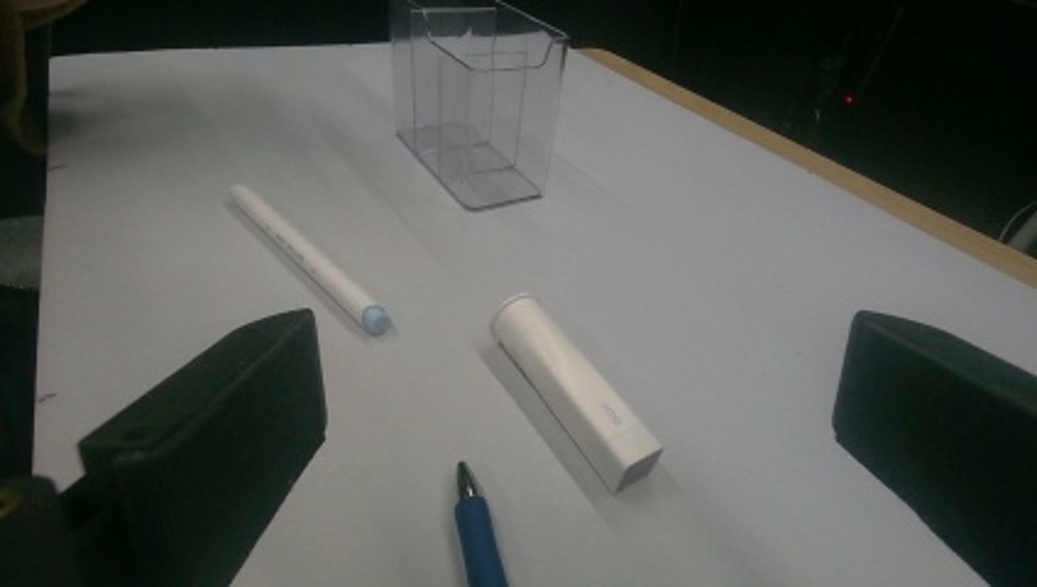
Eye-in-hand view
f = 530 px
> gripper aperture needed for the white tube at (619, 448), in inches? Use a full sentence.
From the image, the width of the white tube at (619, 448) is estimated at 0.9 in.
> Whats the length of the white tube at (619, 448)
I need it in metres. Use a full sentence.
Physically, the white tube at (619, 448) is about 0.089 m in length.
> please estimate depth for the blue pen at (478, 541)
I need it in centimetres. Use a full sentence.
The estimated depth of the blue pen at (478, 541) from the camera is 16.5 cm.
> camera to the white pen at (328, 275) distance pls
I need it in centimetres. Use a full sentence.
The z-distance from the camera to the white pen at (328, 275) is 25.3 cm.
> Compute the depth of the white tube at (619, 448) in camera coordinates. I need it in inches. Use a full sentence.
In camera coordinates, the white tube at (619, 448) has a depth of 7.3 in.
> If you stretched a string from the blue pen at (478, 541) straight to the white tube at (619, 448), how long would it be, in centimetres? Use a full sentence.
The vector from the blue pen at (478, 541) to the white tube at (619, 448) has a length of 5.7 cm.
